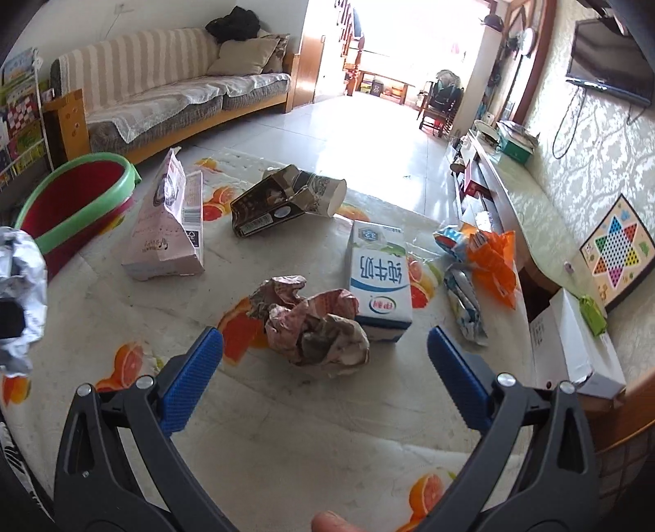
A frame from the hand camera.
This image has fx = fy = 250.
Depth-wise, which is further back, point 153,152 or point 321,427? point 153,152
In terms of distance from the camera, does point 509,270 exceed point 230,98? no
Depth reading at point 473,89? 200.9 centimeters
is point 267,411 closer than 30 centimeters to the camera yes
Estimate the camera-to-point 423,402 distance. 16.5 centimeters
